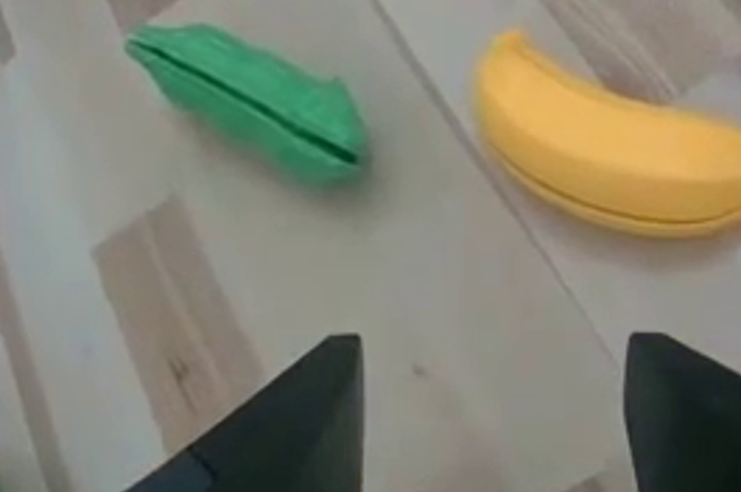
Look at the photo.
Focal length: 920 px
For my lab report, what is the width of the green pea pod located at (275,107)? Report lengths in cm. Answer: 3.0 cm.
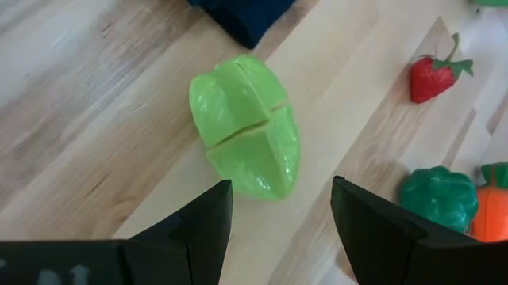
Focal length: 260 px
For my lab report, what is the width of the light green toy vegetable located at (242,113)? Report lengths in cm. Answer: 4.6 cm.
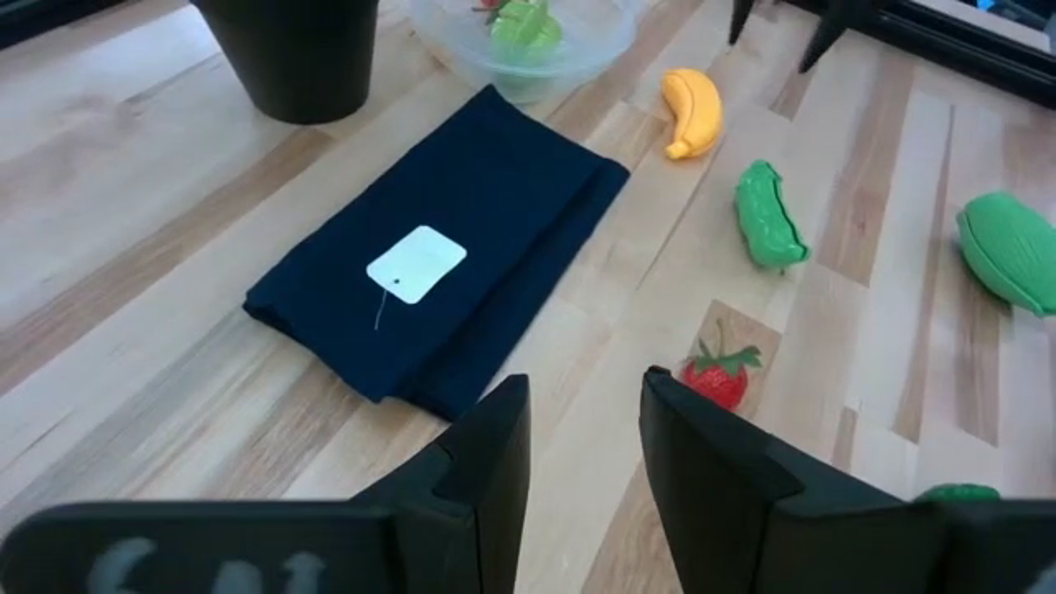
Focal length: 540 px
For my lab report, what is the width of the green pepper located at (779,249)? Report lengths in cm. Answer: 2.9 cm.
